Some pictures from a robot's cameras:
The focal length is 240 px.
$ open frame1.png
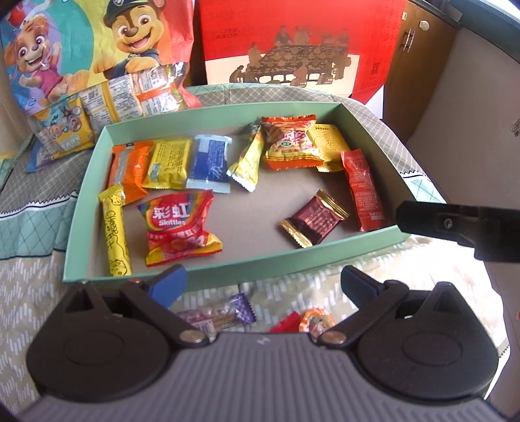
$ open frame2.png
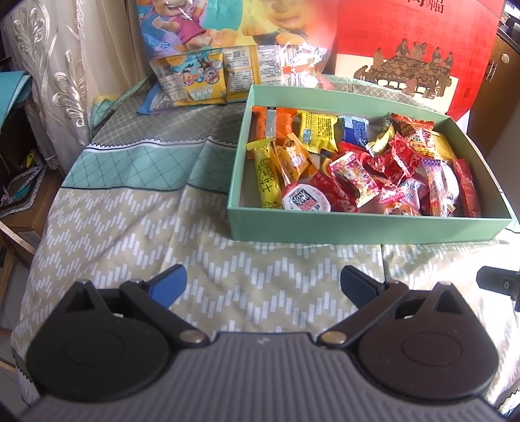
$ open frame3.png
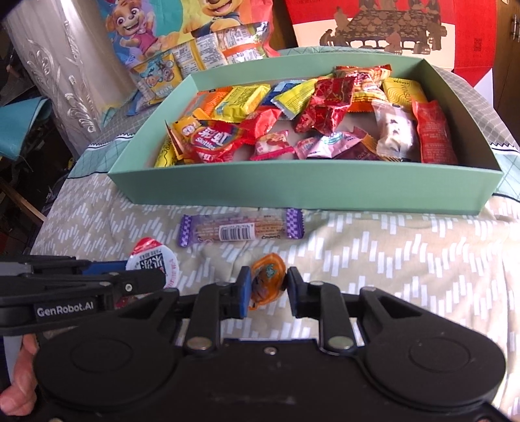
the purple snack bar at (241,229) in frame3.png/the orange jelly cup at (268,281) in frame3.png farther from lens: the purple snack bar
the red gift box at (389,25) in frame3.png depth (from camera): 13 inches
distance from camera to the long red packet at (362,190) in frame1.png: 11 inches
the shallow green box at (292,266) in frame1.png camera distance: 9 inches
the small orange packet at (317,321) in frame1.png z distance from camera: 8 inches
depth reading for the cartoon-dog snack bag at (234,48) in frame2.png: 13 inches
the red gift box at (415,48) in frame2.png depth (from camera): 15 inches
